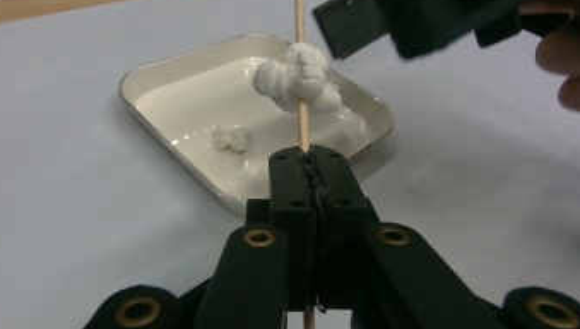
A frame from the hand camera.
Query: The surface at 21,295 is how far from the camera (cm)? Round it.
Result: 16 cm
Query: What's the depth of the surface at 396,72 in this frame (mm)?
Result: 353 mm
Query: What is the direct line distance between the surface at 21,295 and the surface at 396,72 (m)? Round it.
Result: 0.33 m
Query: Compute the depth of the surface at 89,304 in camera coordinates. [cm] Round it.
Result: 16 cm
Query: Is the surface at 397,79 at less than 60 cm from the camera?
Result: yes
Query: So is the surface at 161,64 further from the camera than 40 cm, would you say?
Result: no
